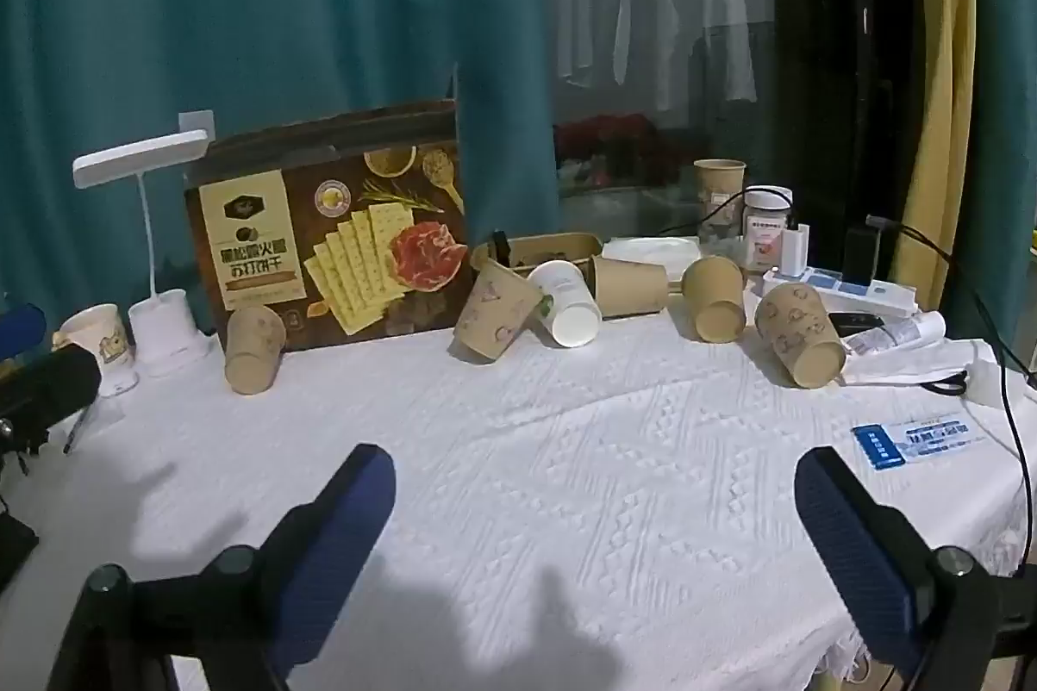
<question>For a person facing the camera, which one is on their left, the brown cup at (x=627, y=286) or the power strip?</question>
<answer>The power strip.</answer>
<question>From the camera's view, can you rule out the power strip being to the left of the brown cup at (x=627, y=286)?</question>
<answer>Yes.</answer>
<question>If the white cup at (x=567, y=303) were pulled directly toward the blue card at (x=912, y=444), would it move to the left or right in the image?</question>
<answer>Right.</answer>
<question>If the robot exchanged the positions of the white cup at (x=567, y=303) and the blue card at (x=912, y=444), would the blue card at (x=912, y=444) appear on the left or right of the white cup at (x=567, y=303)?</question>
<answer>Left.</answer>
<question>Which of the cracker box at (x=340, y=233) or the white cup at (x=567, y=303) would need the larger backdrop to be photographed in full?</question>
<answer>The cracker box.</answer>
